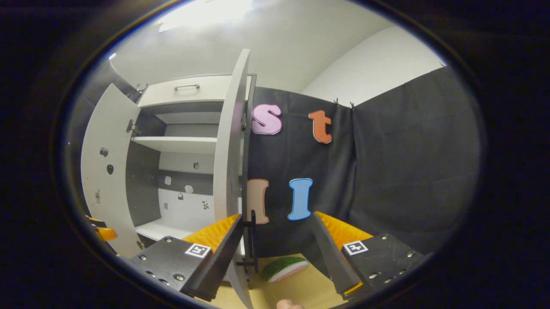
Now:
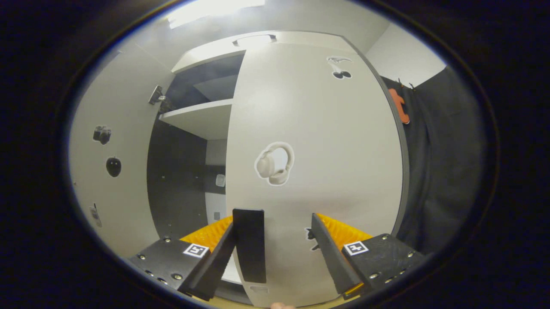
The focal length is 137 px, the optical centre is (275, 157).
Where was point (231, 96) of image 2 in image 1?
[177, 121]
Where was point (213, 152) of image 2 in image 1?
[164, 160]
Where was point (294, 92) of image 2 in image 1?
[189, 139]
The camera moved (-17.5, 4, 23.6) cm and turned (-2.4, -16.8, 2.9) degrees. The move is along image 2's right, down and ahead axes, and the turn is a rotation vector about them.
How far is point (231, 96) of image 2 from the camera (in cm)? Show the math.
In image 1: (177, 121)
Lens distortion: too large to triangulate
Depth by eye: about 45.2 cm
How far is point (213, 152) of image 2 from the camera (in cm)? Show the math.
In image 1: (164, 160)
Lens distortion: too large to triangulate
Depth by eye: about 49.8 cm
